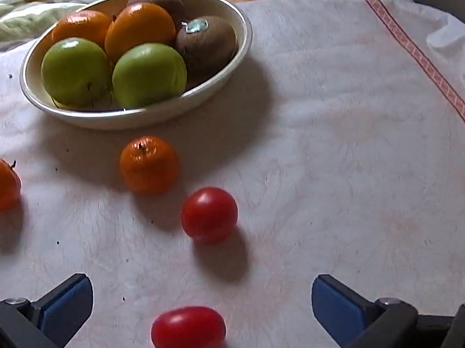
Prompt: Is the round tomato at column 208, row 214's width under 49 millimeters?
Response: Yes.

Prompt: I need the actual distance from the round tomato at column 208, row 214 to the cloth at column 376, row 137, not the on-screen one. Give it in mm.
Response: ~146 millimeters.

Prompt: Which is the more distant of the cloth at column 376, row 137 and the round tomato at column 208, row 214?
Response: The cloth.

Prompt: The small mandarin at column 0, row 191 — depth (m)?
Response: ~0.239 meters.

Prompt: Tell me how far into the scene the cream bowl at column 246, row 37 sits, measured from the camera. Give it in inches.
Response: ~11.6 inches.

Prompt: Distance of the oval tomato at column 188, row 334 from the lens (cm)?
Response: ~17.4 centimeters.

